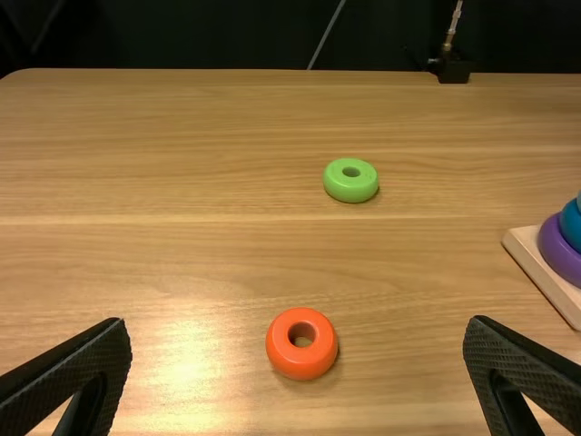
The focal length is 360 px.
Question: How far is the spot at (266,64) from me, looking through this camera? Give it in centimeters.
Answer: 62.4 centimeters.

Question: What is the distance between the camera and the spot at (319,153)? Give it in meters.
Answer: 0.393 meters.

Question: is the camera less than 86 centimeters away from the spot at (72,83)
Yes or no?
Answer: Yes.

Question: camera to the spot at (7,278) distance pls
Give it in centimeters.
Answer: 25.9 centimeters.

